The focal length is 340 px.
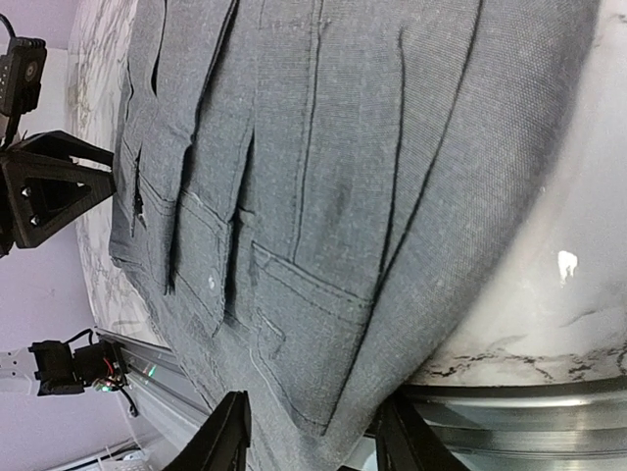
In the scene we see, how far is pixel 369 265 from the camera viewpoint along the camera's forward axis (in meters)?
0.074

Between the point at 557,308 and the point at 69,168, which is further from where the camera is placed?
the point at 69,168

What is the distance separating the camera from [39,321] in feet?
1.905

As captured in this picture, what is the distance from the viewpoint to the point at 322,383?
0.286 ft

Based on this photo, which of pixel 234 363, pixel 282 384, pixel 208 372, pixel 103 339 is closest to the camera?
pixel 282 384

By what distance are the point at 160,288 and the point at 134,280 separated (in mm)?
67

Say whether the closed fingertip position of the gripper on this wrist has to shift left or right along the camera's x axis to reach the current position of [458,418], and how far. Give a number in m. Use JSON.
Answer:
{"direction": "right", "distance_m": 0.039}

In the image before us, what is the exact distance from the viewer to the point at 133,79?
0.570 ft

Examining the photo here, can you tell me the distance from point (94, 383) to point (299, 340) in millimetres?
504

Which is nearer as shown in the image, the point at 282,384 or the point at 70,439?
the point at 282,384

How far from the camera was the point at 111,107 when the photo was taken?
0.894 feet

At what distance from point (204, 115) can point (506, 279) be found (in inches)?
4.41

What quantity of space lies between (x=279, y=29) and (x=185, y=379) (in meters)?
0.223

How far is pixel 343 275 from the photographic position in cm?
8.0

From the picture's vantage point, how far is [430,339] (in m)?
0.068

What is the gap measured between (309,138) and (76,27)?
79.7cm

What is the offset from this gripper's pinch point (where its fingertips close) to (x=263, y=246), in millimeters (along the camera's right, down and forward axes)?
(-14, -48, 10)

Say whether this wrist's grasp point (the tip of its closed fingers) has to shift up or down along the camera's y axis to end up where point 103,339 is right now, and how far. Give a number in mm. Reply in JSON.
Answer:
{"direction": "down", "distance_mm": 131}

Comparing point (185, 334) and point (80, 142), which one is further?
point (80, 142)

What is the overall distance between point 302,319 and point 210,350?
3.11 inches

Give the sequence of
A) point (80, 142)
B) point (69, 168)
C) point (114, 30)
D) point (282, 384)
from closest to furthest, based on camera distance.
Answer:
point (282, 384) → point (69, 168) → point (80, 142) → point (114, 30)

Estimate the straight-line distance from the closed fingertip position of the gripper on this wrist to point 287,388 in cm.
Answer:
0.9

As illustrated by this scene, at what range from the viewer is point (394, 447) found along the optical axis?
0.075 m

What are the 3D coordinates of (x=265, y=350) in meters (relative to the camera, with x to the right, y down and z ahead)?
(-0.014, 0.040, 0.109)

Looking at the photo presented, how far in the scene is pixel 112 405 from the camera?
0.624m

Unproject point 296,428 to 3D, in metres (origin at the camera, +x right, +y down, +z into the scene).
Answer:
(-0.003, 0.066, 0.101)

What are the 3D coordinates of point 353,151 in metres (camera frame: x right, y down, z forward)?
(0.011, -0.019, 0.077)
